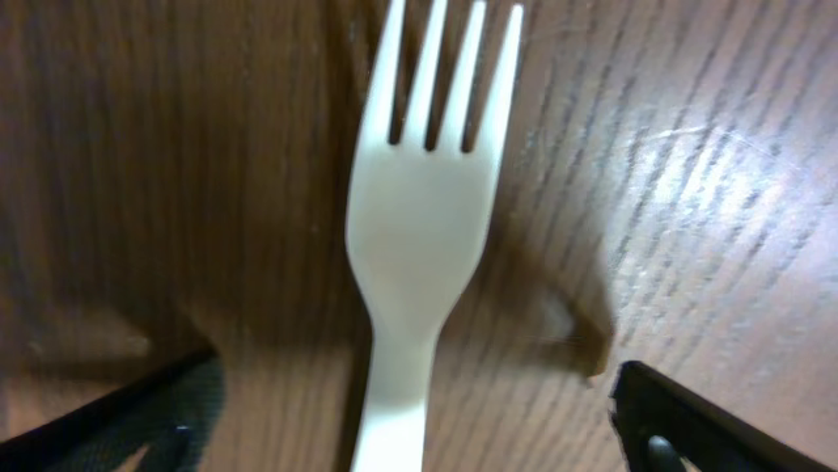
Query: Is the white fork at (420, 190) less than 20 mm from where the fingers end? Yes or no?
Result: No
